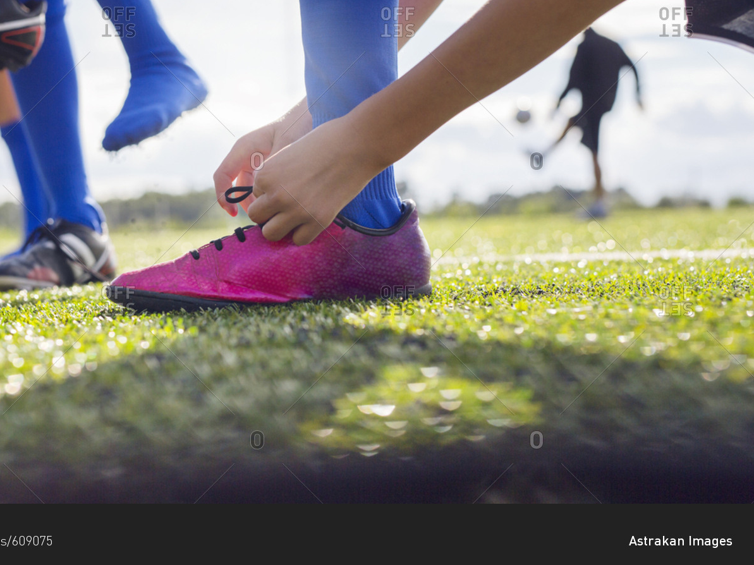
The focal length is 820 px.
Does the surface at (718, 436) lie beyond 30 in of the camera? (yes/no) No
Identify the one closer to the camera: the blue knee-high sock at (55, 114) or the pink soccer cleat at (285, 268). pink soccer cleat
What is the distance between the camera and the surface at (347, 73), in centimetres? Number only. 61.3
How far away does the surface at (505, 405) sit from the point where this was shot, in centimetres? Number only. 39.0
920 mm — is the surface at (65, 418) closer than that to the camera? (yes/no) Yes
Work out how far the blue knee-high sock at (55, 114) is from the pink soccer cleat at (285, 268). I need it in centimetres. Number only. 47.2
